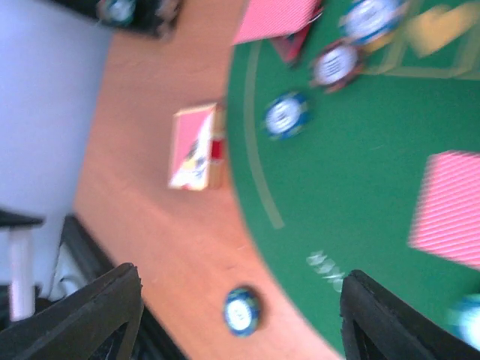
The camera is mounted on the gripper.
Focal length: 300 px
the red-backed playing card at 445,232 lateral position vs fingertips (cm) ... 12.3 to the right
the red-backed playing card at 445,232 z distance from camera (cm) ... 17.8
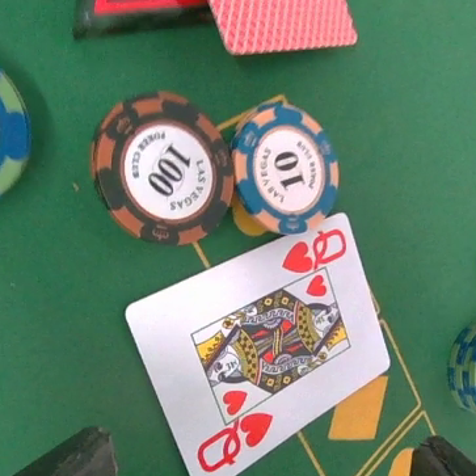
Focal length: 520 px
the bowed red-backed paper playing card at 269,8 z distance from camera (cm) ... 15.5
